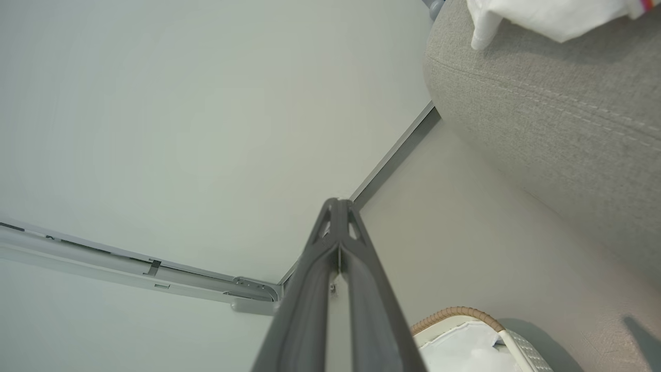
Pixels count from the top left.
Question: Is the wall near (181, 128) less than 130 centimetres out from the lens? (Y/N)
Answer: Y

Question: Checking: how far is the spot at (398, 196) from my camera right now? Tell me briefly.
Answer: About 71.6 centimetres.

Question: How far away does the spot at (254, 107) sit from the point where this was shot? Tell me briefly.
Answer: Maybe 56.6 centimetres.

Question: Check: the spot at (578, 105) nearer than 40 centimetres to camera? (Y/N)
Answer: Y

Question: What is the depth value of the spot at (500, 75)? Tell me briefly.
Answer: About 20.9 centimetres from the camera.

